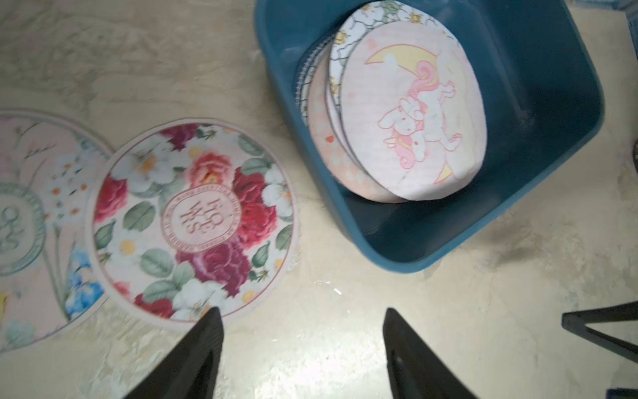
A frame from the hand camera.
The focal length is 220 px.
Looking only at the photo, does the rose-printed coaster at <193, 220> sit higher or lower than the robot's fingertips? Higher.
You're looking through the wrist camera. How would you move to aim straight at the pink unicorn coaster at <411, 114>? Right: 97mm, then up: 55mm.
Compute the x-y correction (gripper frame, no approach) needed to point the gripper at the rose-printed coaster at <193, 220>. Left: 106mm, then down: 21mm.
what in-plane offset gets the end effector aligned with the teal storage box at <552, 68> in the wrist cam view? Right: 297mm, then up: 94mm.
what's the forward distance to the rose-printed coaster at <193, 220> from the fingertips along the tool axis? Approx. 105mm.
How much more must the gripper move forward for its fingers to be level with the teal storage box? Approx. 249mm.
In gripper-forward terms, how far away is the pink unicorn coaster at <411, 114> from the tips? Approx. 168mm.
